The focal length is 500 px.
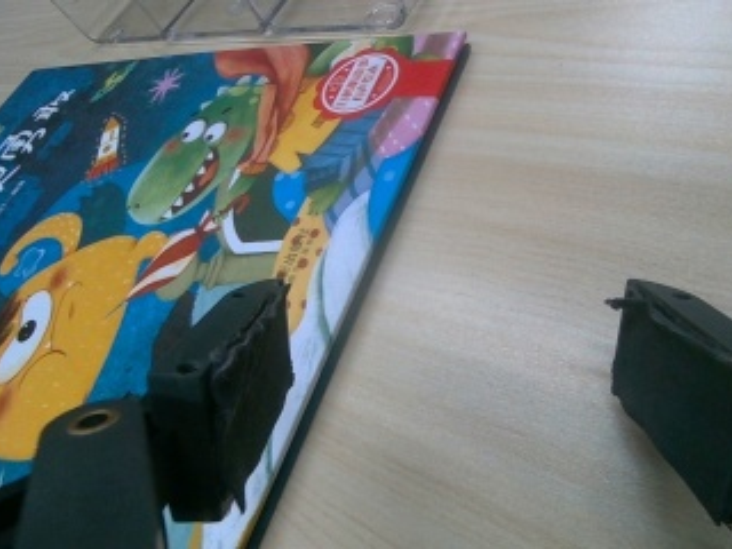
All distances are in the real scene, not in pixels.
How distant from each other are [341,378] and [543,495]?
0.194ft

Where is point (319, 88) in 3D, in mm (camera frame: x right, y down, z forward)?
(-19, -77, 208)

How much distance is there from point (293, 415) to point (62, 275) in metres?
0.137

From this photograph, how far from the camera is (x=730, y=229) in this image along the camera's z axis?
0.373 feet

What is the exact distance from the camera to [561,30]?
0.170 m

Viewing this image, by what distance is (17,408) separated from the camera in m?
0.186

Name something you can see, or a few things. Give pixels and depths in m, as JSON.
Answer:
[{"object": "cover", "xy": [152, 229], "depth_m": 0.206}]

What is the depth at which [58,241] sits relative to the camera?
23.1 cm

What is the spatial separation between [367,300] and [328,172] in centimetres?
5.6

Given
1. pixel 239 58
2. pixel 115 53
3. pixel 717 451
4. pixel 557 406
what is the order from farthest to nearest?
pixel 115 53 → pixel 239 58 → pixel 557 406 → pixel 717 451

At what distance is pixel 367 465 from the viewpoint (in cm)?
12.3

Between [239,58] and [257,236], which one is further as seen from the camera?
[239,58]

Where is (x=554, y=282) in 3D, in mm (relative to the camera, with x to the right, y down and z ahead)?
(49, 2, 126)

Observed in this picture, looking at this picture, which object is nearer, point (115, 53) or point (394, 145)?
point (394, 145)

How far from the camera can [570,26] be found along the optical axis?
16.9 centimetres

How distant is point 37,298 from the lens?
215 mm

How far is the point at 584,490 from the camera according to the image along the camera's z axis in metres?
0.101

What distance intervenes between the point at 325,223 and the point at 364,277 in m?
0.028
